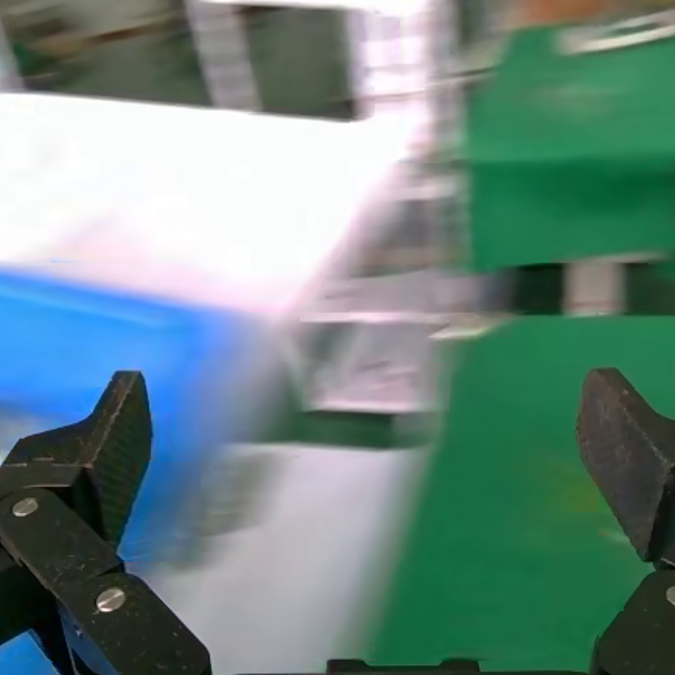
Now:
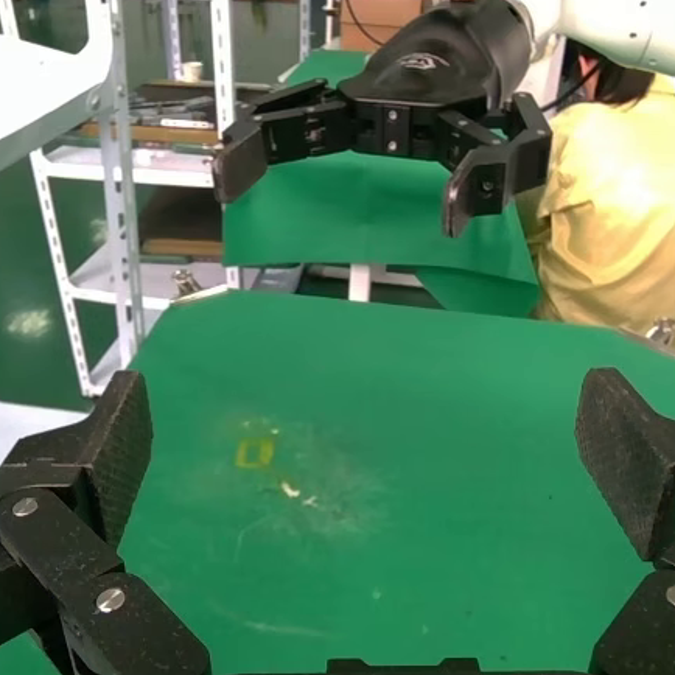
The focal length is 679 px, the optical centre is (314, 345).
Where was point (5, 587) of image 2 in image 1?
on the gripper
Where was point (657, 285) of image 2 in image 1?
out of view
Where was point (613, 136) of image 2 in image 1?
out of view
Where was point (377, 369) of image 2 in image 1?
out of view
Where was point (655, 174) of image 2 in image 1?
out of view
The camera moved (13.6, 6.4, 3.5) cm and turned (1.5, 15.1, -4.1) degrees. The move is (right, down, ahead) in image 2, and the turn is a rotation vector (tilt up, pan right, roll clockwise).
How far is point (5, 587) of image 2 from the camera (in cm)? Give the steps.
Same point in image 1: it moves with the camera, so can't triangulate
Depth by eye ≈ 10.0 cm
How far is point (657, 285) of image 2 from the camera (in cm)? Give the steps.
Same point in image 1: out of view, so can't triangulate
Depth by eye ≈ 144.7 cm
